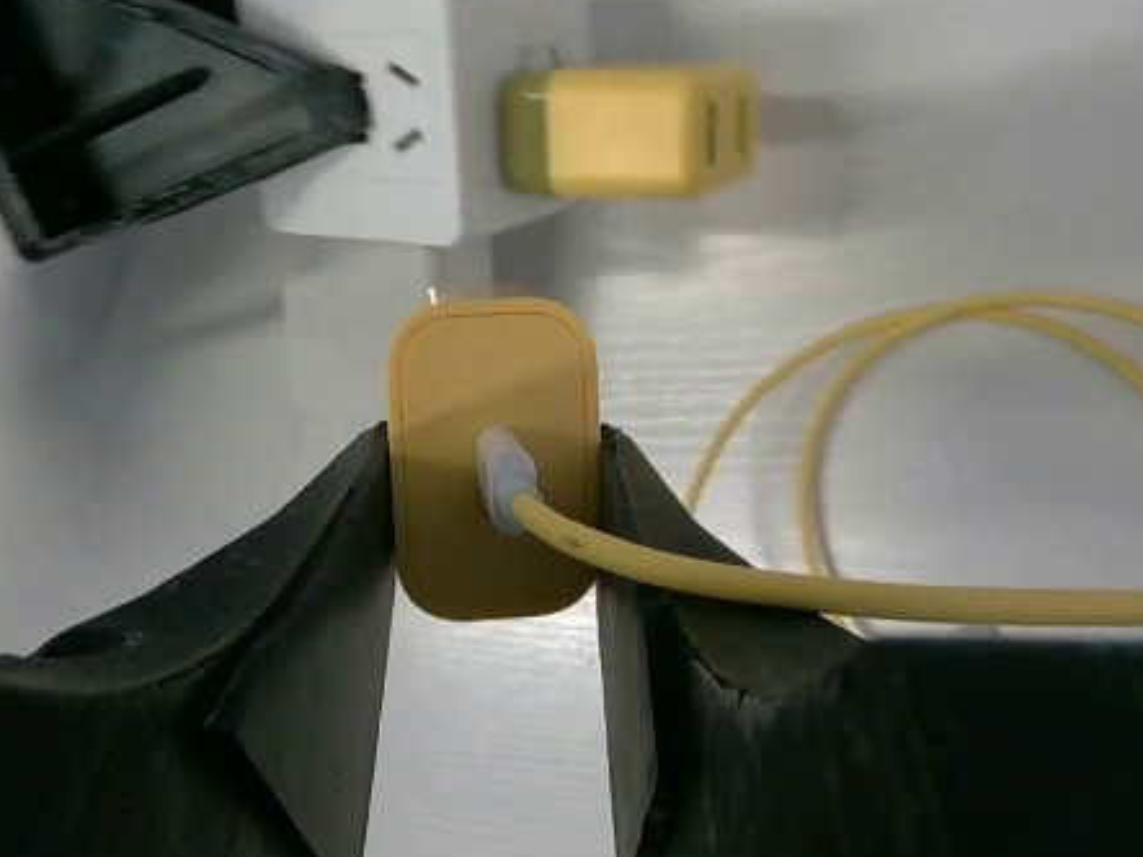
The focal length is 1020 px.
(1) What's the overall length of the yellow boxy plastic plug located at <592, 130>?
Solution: approximately 5.3 centimetres
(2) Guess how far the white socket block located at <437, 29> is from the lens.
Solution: approximately 19.8 centimetres
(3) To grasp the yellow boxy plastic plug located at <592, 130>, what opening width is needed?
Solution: approximately 2.4 centimetres
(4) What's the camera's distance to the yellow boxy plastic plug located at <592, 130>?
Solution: approximately 19.8 centimetres
